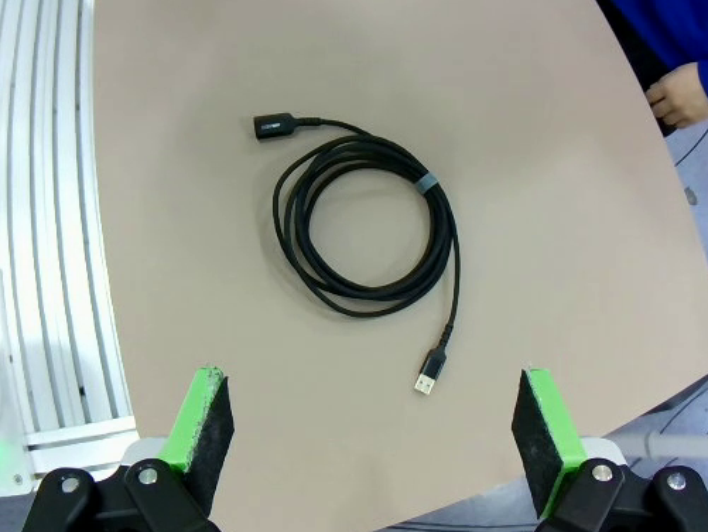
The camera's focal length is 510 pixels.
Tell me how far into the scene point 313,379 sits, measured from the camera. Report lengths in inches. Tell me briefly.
Point 313,379 has a depth from the camera of 14.6 in.
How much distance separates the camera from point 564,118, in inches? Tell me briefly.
From where the picture was taken, point 564,118 is about 19.3 in away.
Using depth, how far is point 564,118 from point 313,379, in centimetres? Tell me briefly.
Between point 564,118 and point 313,379, the distance is 36.3 cm.
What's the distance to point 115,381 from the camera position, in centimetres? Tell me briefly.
Point 115,381 sits 46.8 cm from the camera.
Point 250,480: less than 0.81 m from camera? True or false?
true
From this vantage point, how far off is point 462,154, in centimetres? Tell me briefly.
Relative to the camera, point 462,154 sits at a depth of 44.6 cm.
